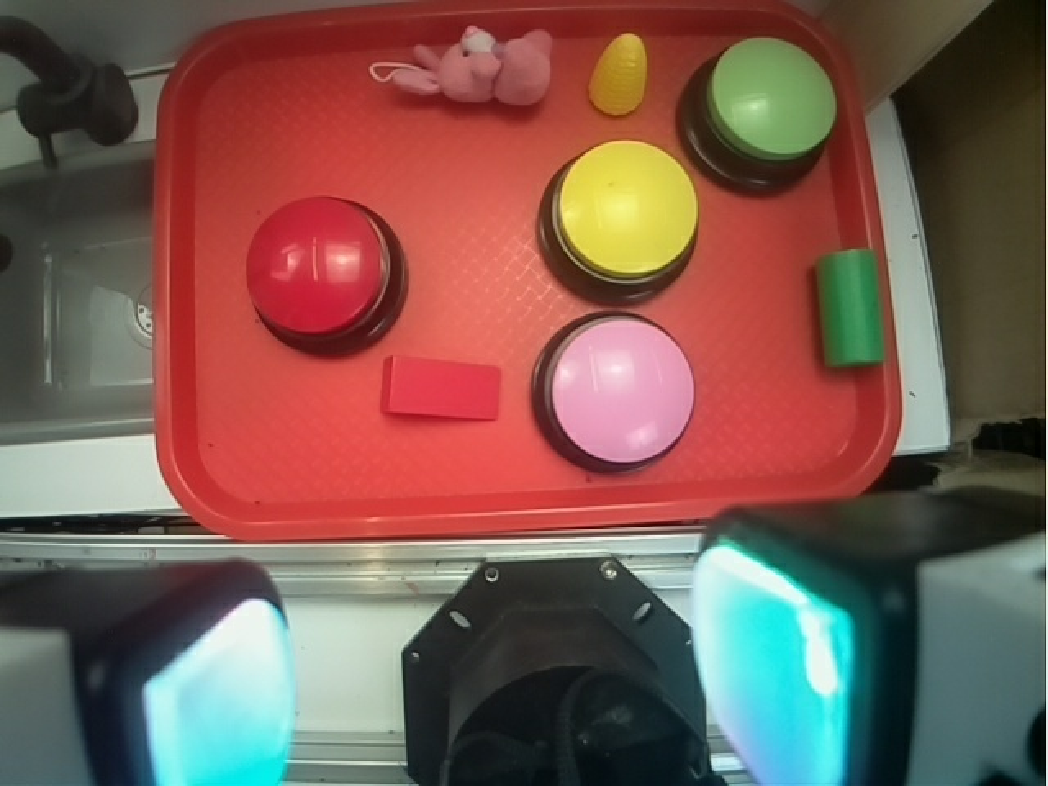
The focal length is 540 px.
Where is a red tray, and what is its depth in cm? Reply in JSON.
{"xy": [195, 475], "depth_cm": 30.0}
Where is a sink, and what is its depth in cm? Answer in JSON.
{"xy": [82, 311], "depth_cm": 31.7}
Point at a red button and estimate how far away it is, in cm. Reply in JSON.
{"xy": [323, 272], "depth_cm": 28.2}
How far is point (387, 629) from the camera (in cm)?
30.2
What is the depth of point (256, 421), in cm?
30.8
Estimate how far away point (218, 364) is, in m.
0.310
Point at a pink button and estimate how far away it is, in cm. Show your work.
Pixel: (618, 388)
Endpoints: (622, 318), (622, 464)
Size in pixels = 464 - 318 = 146 px
Physical size ≈ 7.6 cm
Distance = focal length · physical size / size in pixels = 540 · 7.6 / 146 = 28.1 cm
